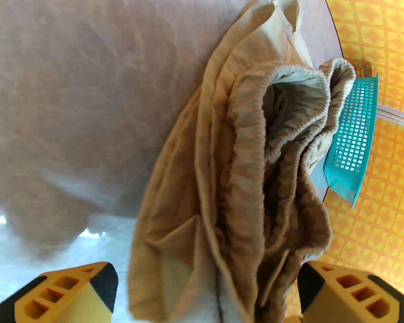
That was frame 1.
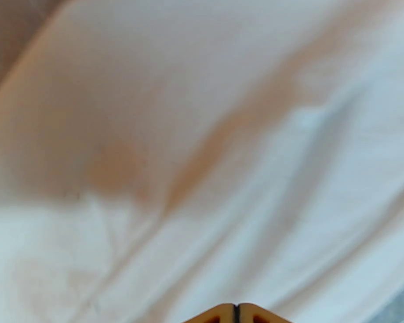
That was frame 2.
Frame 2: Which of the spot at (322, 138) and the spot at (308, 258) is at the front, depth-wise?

The spot at (322, 138).

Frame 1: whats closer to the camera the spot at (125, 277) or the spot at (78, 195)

The spot at (78, 195).

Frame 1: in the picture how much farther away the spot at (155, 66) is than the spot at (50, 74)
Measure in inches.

1.4 inches.

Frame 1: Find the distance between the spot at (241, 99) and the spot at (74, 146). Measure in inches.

3.3 inches.

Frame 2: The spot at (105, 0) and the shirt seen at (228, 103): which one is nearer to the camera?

The spot at (105, 0).

